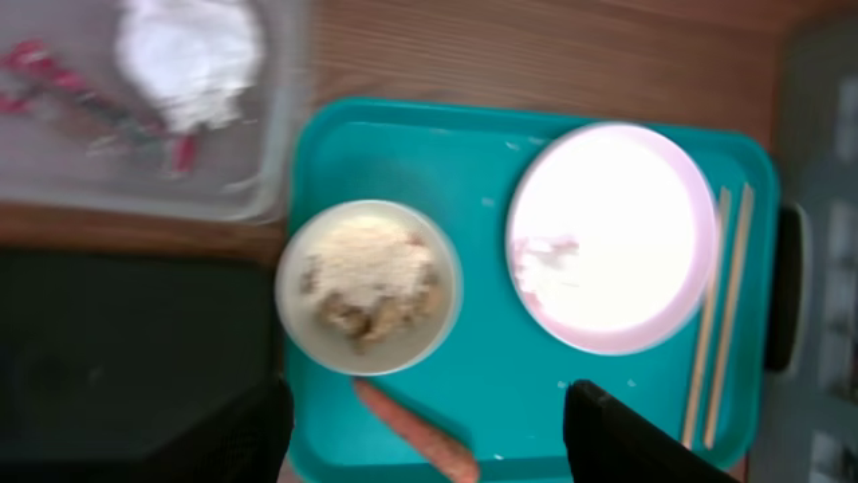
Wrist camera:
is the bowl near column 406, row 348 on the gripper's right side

No

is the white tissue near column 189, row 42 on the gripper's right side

No

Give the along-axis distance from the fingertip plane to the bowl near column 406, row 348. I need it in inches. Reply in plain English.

To be level with the bowl near column 406, row 348, the gripper must still advance 7 inches.

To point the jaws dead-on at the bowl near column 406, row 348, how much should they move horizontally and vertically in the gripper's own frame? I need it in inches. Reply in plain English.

The in-plane displacement from the gripper axis to the bowl near column 406, row 348 amounts to 1 inch to the left and 5 inches down.

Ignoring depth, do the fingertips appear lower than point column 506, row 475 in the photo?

No.

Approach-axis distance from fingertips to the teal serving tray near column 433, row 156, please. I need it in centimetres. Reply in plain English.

The gripper's remaining advance to be level with the teal serving tray near column 433, row 156 is 27 centimetres.

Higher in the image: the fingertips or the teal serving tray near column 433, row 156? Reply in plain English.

In the image, the teal serving tray near column 433, row 156 appears higher than the fingertips.

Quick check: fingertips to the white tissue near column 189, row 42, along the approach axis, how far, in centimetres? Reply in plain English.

The forward offset of the white tissue near column 189, row 42 from the gripper's fingertips along the tool axis is 23 centimetres.

